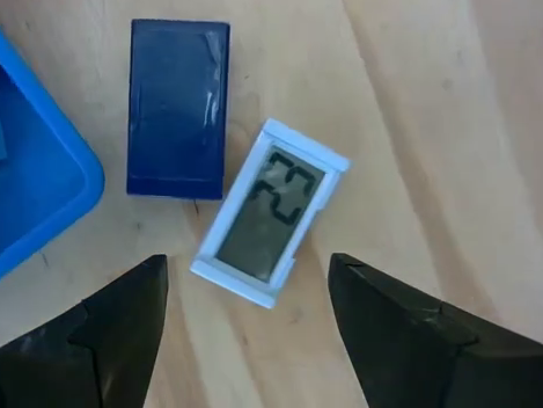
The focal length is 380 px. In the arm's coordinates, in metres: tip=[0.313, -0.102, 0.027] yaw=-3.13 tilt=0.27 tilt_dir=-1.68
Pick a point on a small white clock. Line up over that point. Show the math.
Small white clock: pixel (292, 169)
Spot straight below the gripper: (242, 247)
Gap right in the picture ≈ 0.018 m
Gap up in the picture ≈ 0.029 m
Picture right, in the arm's axes = (cos(yaw), sin(yaw)) = (cos(-3.13), sin(-3.13)) = (-1.000, -0.012)
Picture up, in the arm's axes = (-sin(yaw), cos(yaw)) = (0.012, -1.000)
Move = gap right · picture right + gap up · picture up = 0.018 · (-1.000, -0.012) + 0.029 · (0.012, -1.000) = (-0.018, -0.029) m
New position = tip + move = (0.313, -0.102) + (-0.018, -0.029) = (0.295, -0.131) m
Length of the move = √((-0.018)² + (-0.029)²) = 0.034 m
Lined up to begin with (within 0.02 m)? 0.034 ≥ 0.02, so no
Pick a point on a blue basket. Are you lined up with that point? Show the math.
Blue basket: pixel (9, 201)
Spot straight below the gripper: (242, 247)
Gap right in the picture ≈ -0.090 m
Gap up in the picture ≈ 0.017 m
Picture right, in the arm's axes = (cos(yaw), sin(yaw)) = (cos(-3.13), sin(-3.13)) = (-1.000, -0.012)
Picture up, in the arm's axes = (-sin(yaw), cos(yaw)) = (0.012, -1.000)
Move = gap right · picture right + gap up · picture up = -0.090 · (-1.000, -0.012) + 0.017 · (0.012, -1.000) = (0.090, -0.016) m
New position = tip + move = (0.313, -0.102) + (0.090, -0.016) = (0.403, -0.118) m
Length of the move = √(0.090² + (-0.016)²) = 0.091 m
Lined up (within 0.02 m)? 0.091 ≥ 0.02, so no
